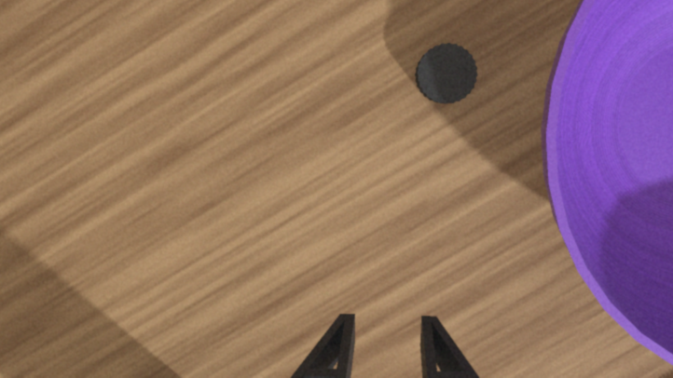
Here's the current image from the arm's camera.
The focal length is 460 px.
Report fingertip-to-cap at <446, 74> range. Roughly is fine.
11cm
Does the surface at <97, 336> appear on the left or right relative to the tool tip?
left
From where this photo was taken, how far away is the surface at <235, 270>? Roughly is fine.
21cm
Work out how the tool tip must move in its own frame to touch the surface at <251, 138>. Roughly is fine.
left 6cm, up 2cm, forward 11cm
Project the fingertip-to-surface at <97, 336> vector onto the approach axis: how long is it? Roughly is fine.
9cm
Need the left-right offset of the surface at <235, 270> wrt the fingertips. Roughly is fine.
left 7cm
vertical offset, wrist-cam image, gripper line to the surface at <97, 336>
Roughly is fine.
down 7cm
